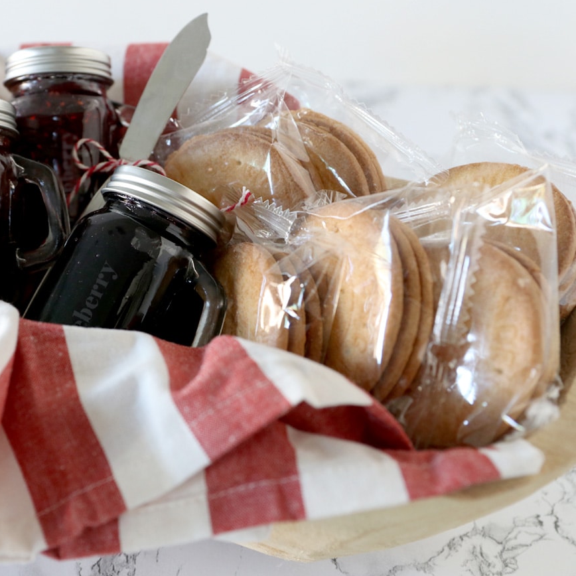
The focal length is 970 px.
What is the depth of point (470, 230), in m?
0.381
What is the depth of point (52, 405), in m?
0.342
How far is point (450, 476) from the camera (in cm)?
32.3
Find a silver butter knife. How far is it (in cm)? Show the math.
Location: (162, 93)
Edges: (83, 214), (206, 13)
Size in the image = sqrt((206 - 83)^2 + (214 - 13)^2) = 236 px
Actual size: about 12.0 cm
Depth = focal length * actual size / size in the image = 970 * 12.0 / 236 = 49.3 cm
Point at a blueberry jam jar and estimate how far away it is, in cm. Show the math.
Location: (138, 263)
Edges: (25, 316), (222, 223)
Size in the image = sqrt((222 - 25)^2 + (316 - 223)^2) = 218 px
Actual size: about 9.1 cm
Depth = focal length * actual size / size in the image = 970 * 9.1 / 218 = 40.5 cm
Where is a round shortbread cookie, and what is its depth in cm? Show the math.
Location: (483, 360)
Edges: (440, 446), (524, 269)
Size in the image = sqrt((524 - 440)^2 + (446 - 269)^2) = 196 px
Actual size: about 7.3 cm
Depth = focal length * actual size / size in the image = 970 * 7.3 / 196 = 36.1 cm
